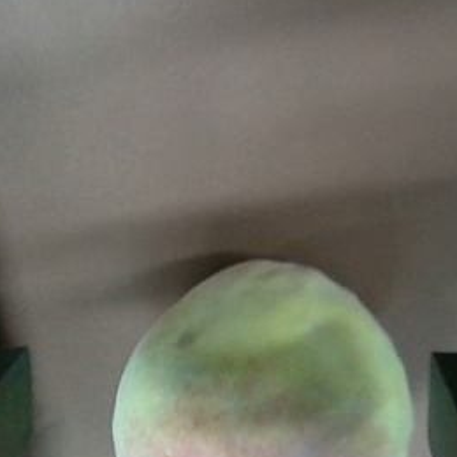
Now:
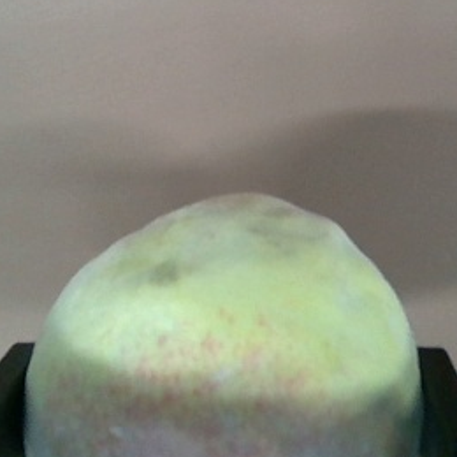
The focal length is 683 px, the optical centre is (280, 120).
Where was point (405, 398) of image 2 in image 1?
moved
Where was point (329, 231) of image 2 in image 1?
moved
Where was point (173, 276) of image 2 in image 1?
moved
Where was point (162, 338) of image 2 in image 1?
moved
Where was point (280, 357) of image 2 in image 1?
moved
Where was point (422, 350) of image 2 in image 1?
on the gripper
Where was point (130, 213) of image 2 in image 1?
out of view
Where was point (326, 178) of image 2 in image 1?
out of view
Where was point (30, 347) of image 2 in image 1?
on the gripper
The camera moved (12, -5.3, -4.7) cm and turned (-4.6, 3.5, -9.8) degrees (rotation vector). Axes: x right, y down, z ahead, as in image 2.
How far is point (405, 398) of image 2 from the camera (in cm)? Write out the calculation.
Same point in image 1: it moved, so can't triangulate
Depth ≈ 12.6 cm
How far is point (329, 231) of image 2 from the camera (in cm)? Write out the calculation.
Same point in image 1: it moved, so can't triangulate
Depth ≈ 13.9 cm
